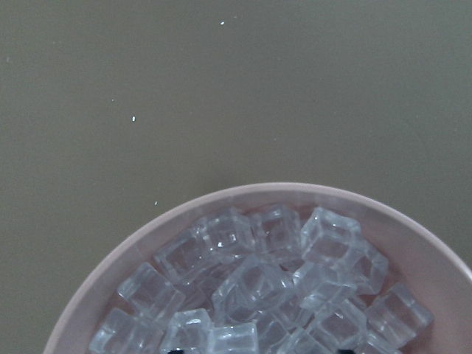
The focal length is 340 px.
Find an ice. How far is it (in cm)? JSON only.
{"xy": [397, 316], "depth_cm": 18.1}
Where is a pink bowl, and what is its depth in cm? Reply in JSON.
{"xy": [436, 276], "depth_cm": 15.9}
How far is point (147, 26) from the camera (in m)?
0.243
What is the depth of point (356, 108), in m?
0.244
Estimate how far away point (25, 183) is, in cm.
22.9
